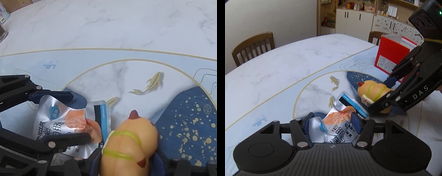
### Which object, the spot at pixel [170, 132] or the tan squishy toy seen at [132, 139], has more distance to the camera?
The spot at pixel [170, 132].

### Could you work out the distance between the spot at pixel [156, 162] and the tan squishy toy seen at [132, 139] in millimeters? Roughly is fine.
25 mm.

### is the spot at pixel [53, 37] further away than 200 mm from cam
Yes.

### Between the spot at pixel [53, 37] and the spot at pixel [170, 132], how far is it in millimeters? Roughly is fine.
320 mm.

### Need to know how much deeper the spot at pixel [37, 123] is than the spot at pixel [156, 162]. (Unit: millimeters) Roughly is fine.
76 mm.

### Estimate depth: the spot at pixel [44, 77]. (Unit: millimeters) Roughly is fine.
287 mm.

